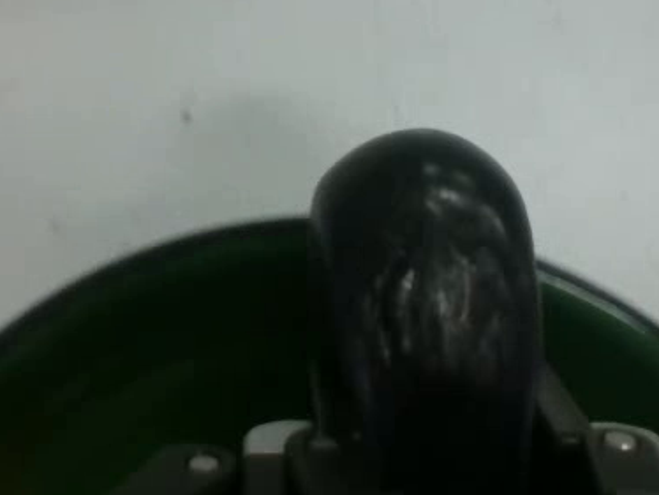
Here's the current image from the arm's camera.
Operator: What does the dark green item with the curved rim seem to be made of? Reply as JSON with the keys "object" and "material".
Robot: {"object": "dark green item with a curved rim", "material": "possibly plastic or glazed ceramic"}
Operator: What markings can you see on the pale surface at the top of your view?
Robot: A few small, faint dark specks
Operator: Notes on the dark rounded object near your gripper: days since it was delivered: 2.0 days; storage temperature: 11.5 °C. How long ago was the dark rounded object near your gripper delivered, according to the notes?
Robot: It was delivered 2.0 days ago.
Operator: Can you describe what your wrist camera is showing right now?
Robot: A dark, glossy, rounded object that looks like an eggplant stands upright in the foreground, with parts of my gripper visible along the bottom edge. Behind it is a dark green, round-rimmed item, and beyond that is a pale, whitish surface.
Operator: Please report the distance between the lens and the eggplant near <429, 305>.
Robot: It's roughly 5.9 in from the lens.
